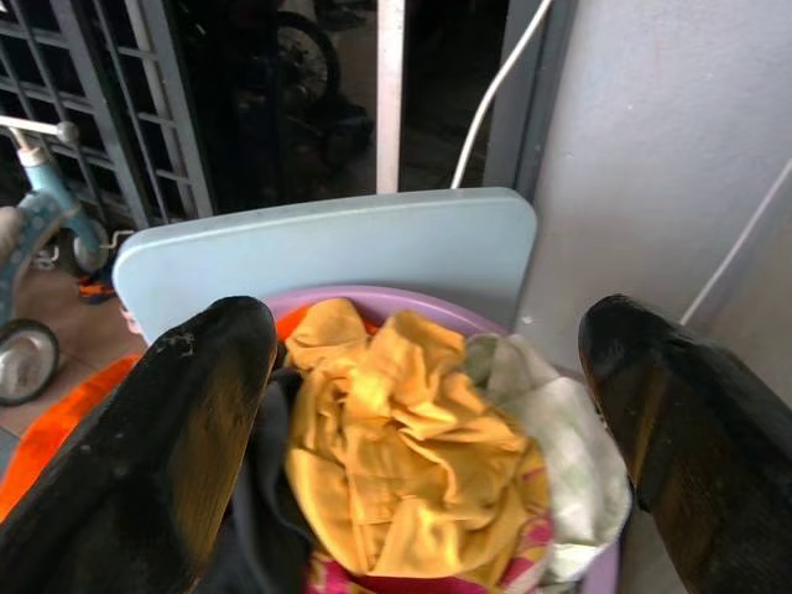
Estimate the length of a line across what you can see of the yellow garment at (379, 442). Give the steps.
Physical size ≈ 13.6 cm
Edges: (290, 442), (533, 442)
Apparent size = 533 - 290 = 243 px
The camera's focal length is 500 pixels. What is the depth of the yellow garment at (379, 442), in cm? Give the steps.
Depth = focal length · physical size / apparent size = 500 · 13.6 / 243 = 28.0 cm
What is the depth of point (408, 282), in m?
0.477
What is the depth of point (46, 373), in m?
1.029
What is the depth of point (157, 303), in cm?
40.4
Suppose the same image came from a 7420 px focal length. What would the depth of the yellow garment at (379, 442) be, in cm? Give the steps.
Depth = focal length · physical size / apparent size = 7420 · 13.6 / 243 = 415.3 cm
